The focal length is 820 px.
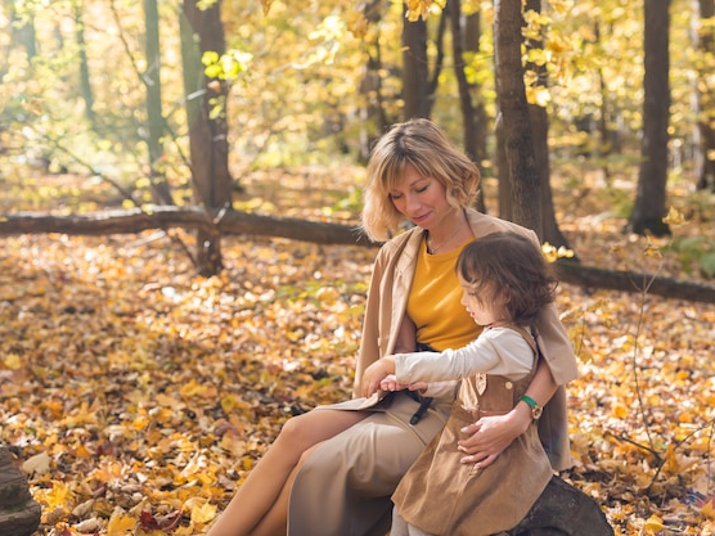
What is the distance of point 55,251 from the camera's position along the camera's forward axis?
9094 millimetres

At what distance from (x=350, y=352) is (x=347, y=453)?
9.64 feet

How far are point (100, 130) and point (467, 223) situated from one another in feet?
28.4

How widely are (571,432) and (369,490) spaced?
1.90m

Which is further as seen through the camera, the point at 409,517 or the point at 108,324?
the point at 108,324

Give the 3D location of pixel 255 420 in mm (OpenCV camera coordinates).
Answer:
(-581, 869, 4668)

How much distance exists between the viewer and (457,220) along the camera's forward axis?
311 cm

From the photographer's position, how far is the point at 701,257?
895 cm

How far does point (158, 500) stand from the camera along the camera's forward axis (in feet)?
11.8

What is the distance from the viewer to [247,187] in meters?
13.6

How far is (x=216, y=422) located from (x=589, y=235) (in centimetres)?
709

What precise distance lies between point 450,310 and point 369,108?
1463 centimetres

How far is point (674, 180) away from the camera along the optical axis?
15.9m

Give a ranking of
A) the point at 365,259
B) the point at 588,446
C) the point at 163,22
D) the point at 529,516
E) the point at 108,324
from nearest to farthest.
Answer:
1. the point at 529,516
2. the point at 588,446
3. the point at 108,324
4. the point at 365,259
5. the point at 163,22

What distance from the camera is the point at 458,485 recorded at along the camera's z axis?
2512 mm

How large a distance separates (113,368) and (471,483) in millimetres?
3516

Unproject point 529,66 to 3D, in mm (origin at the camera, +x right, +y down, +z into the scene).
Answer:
(1196, -1406, 5727)

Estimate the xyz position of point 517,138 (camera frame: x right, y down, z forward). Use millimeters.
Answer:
(766, -622, 3936)

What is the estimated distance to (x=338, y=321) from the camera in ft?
21.3

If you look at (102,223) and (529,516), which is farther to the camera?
(102,223)

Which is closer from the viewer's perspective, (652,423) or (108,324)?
(652,423)

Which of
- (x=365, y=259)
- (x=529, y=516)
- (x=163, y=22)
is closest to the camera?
(x=529, y=516)

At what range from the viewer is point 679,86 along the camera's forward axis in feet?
68.3
